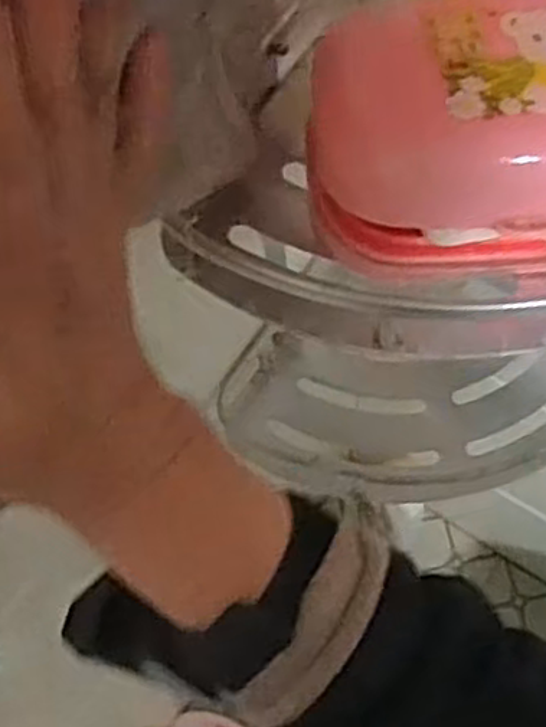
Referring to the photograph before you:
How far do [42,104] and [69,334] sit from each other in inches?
2.42

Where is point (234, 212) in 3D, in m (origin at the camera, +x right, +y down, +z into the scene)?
(-0.015, -0.061, 0.384)

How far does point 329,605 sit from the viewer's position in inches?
11.81

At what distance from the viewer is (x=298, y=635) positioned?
29.4 centimetres

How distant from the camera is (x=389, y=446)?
2.041 ft

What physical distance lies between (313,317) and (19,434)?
0.130 m

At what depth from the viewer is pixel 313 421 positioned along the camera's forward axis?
2.058ft

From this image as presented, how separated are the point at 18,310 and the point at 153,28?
100 millimetres

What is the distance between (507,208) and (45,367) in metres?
0.163

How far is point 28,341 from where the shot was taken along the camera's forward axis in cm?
25.3

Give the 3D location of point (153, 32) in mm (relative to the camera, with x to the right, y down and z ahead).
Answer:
(-35, -99, 288)

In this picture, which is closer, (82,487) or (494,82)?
(82,487)

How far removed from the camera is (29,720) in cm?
123.7

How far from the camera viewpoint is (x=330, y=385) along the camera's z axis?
0.627 meters

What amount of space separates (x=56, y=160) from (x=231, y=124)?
11.5 cm

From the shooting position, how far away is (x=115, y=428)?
0.278m

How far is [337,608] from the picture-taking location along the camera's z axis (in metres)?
0.302

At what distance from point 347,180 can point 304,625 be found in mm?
151

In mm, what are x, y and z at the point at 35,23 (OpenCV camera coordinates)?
(-53, -77, 220)
